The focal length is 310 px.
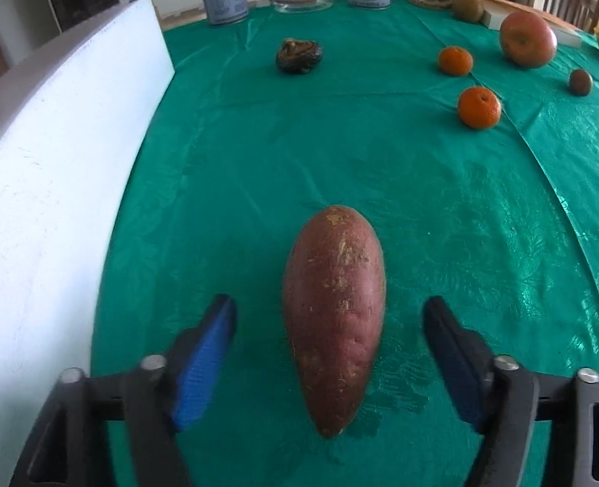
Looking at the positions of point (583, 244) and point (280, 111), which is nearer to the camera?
point (583, 244)

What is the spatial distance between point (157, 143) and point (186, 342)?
0.180 m

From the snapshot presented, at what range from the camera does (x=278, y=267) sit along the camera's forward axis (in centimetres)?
14.8

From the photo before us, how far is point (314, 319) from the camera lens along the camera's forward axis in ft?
0.324

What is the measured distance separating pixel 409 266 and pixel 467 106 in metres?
0.127

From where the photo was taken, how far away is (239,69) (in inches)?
10.29

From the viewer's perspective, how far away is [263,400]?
11.6cm

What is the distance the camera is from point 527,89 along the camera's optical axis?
0.681ft

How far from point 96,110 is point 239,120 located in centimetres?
10.7

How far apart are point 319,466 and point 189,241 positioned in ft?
0.415

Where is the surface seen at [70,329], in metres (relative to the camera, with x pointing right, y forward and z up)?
(-0.120, 0.125, -0.047)

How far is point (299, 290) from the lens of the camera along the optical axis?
0.105m

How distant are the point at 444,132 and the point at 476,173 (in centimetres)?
4.1

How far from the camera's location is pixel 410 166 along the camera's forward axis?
0.560 ft

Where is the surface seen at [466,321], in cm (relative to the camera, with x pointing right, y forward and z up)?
(7.3, 12.1, -3.6)

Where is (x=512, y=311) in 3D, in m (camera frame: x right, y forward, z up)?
(0.098, 0.118, -0.034)

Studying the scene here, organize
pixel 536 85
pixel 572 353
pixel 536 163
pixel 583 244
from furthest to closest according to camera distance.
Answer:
pixel 536 85 > pixel 536 163 > pixel 583 244 > pixel 572 353

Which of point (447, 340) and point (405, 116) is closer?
point (447, 340)

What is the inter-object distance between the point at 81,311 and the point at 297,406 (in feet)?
0.402

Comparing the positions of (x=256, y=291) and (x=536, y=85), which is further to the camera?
(x=536, y=85)

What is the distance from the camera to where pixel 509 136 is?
0.177 m

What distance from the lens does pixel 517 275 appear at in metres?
0.126

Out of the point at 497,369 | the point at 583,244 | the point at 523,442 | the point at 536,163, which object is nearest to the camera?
the point at 523,442
